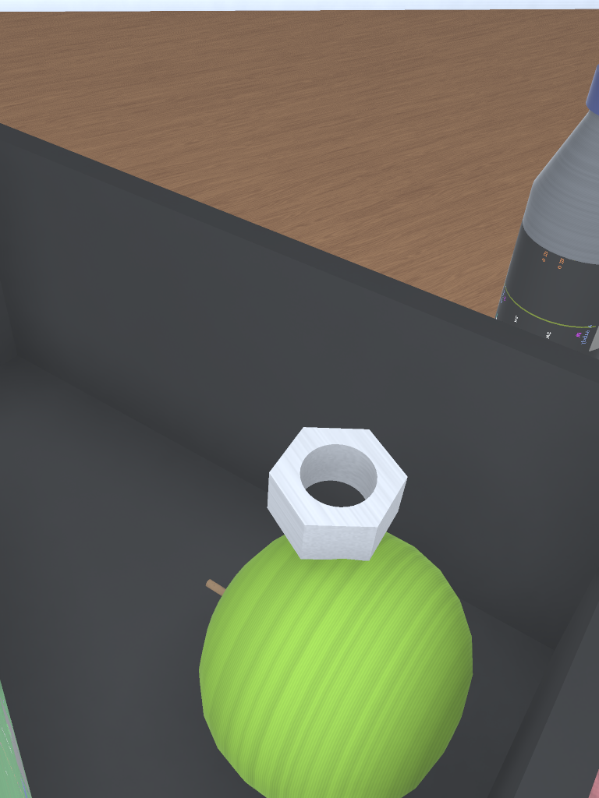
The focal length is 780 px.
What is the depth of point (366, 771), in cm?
19.4
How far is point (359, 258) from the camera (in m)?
1.769
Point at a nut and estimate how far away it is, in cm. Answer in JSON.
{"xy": [345, 464], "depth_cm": 22.1}
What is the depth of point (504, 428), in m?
0.242
